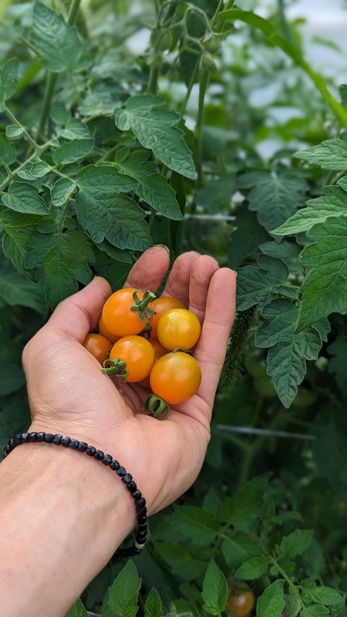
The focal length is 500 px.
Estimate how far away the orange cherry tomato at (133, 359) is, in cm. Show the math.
Edges: (132, 335), (132, 382)
True size ≈ 2.7 cm
Apparent size = 382 − 335 = 47 px
Depth = focal length × true size ÷ apparent size = 500 × 2.7 ÷ 47 = 28.7 cm
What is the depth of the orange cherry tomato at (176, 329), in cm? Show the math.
Edges: (156, 329), (201, 329)
True size ≈ 2.6 cm
Apparent size = 201 − 156 = 45 px
Depth = focal length × true size ÷ apparent size = 500 × 2.6 ÷ 45 = 28.9 cm
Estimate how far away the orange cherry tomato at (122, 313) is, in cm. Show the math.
Edges: (122, 288), (136, 335)
True size ≈ 2.8 cm
Apparent size = √((136 − 122)² + (335 − 288)²) = 49 px
Depth = focal length × true size ÷ apparent size = 500 × 2.8 ÷ 49 = 28.6 cm
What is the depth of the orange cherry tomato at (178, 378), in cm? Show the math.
Edges: (175, 351), (175, 405)
True size ≈ 3.0 cm
Apparent size = 405 − 351 = 54 px
Depth = focal length × true size ÷ apparent size = 500 × 3.0 ÷ 54 = 27.8 cm
